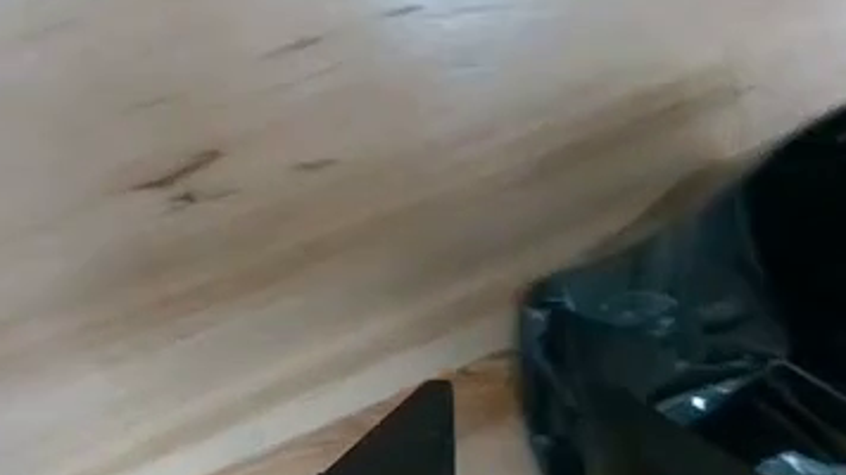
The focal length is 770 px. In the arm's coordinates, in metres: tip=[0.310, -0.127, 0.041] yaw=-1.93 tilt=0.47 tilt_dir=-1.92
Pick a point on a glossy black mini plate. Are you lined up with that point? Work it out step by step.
Glossy black mini plate: pixel (813, 283)
Spot straight below the gripper: (429, 336)
Error right in the picture ≈ 0.069 m
Error up in the picture ≈ 0.007 m
Picture right, in the arm's axes = (cos(yaw), sin(yaw)) = (cos(-1.93), sin(-1.93)) = (-0.352, -0.936)
Picture up, in the arm's axes = (-sin(yaw), cos(yaw)) = (0.936, -0.352)
Move = error right × picture right + error up × picture up = 0.069 × (-0.352, -0.936) + 0.007 × (0.936, -0.352) = (-0.018, -0.067) m
New position = tip + move = (0.310, -0.127) + (-0.018, -0.067) = (0.292, -0.194) m
Length of the move = √((-0.018)² + (-0.067)²) = 0.069 m
Lined up (within 0.02 m)? 0.069 ≥ 0.02, so no
